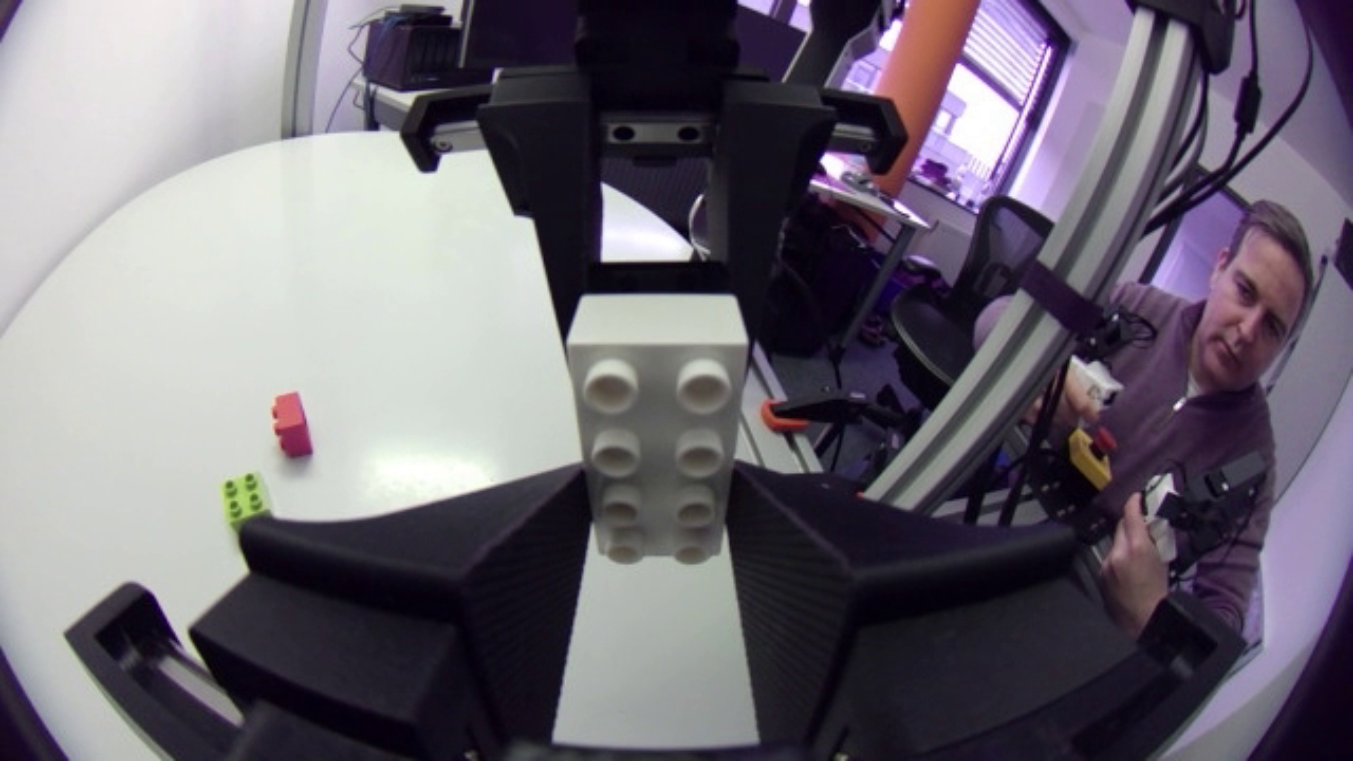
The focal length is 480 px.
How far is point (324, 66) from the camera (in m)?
1.200
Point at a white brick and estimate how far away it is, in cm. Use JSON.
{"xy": [660, 423], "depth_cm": 8.8}
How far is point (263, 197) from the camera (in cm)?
48.7
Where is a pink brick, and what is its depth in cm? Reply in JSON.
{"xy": [290, 423], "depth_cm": 24.5}
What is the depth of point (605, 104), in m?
0.130
